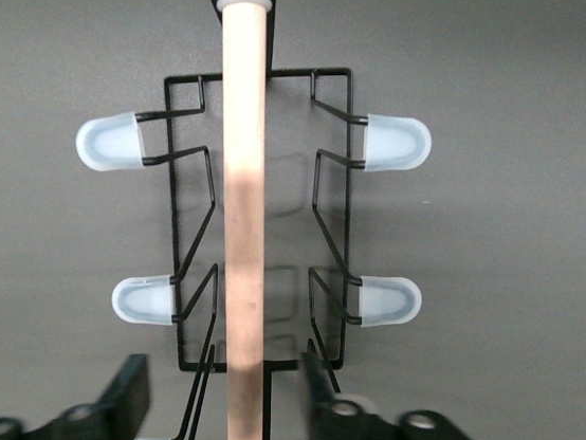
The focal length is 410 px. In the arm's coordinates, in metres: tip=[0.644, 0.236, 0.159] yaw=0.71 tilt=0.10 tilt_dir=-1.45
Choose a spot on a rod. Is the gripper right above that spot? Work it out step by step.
Rod: pixel (245, 189)
Spot straight below the gripper: (225, 391)
Gap right in the image ≈ 0.011 m
Gap up in the image ≈ 0.082 m
Image right, in the arm's axes = (cos(yaw), sin(yaw)) = (cos(0.71), sin(0.71)) = (0.758, 0.652)
Image up, in the arm's axes = (-sin(yaw), cos(yaw)) = (-0.652, 0.758)
Move = gap right × image right + gap up × image up = 0.011 × (0.758, 0.652) + 0.082 × (-0.652, 0.758) = (-0.045, 0.069) m
New position = tip + move = (0.644, 0.236) + (-0.045, 0.069) = (0.599, 0.305) m
Length of the move = √((-0.045)² + 0.069²) = 0.082 m
Lined up (within 0.02 m)? 0.082 ≥ 0.02, so no
